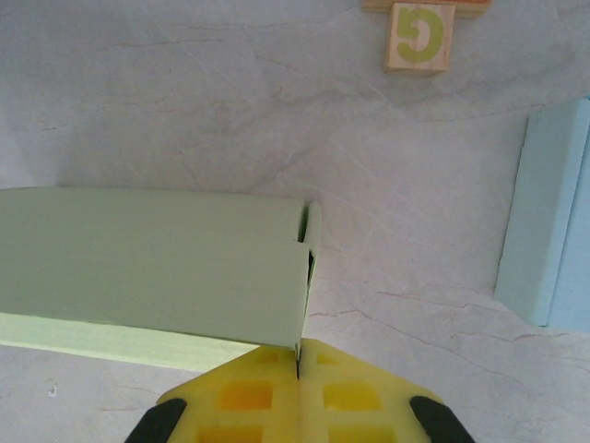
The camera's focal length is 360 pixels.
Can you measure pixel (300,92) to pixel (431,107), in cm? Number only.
7.0
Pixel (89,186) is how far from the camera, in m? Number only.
0.214
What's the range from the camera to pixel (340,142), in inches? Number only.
7.8
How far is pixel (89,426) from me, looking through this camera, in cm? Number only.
23.7
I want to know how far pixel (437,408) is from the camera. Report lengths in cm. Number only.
6.0
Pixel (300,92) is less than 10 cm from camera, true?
no
